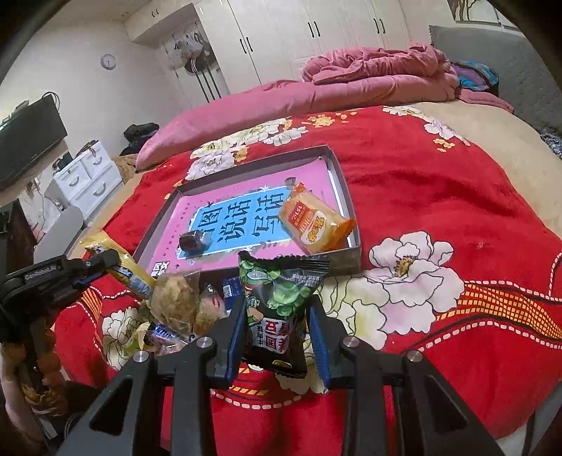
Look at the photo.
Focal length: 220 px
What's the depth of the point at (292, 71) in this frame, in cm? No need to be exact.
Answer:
190 centimeters
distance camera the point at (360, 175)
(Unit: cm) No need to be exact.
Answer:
28 centimeters
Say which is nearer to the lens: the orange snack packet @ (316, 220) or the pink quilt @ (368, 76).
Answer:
the orange snack packet
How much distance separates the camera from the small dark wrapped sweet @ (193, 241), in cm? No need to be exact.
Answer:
26 centimeters
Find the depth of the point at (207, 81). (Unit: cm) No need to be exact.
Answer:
243 centimeters
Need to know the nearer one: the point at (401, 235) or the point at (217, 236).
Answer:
the point at (401, 235)
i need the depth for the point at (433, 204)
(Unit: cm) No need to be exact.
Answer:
21 centimeters
